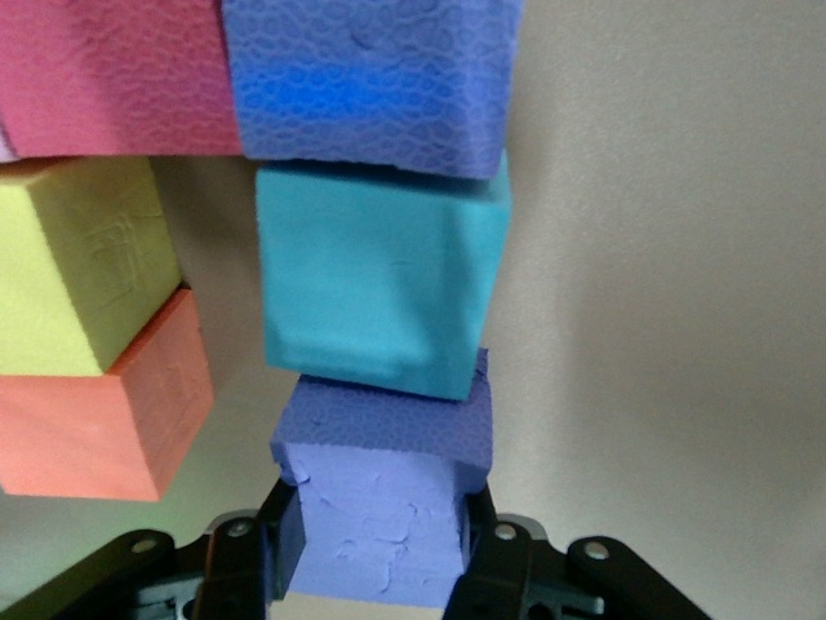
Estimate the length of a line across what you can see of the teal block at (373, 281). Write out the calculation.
True span ~ 6.1 cm
Opposite edges: (263, 284), (494, 278)
Span in pixels = sqrt((494 - 263)**2 + (284 - 278)**2) = 231 px
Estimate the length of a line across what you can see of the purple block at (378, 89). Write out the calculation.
True span ~ 5.7 cm
Opposite edges: (234, 89), (510, 89)
Span in pixels = 510 - 234 = 276 px
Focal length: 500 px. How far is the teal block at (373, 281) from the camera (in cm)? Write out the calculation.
Distance = focal length * true span / span in pixels = 500 * 6.1 / 231 = 13.2 cm
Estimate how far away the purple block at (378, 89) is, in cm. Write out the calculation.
Distance = focal length * true span / span in pixels = 500 * 5.7 / 276 = 10.3 cm
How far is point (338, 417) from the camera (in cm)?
14.2
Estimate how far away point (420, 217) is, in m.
0.12
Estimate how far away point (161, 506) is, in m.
0.29
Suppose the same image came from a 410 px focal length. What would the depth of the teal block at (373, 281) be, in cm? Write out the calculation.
Distance = focal length * true span / span in pixels = 410 * 6.1 / 231 = 10.8 cm
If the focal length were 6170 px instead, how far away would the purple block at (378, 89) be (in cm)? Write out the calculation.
Distance = focal length * true span / span in pixels = 6170 * 5.7 / 276 = 127.4 cm
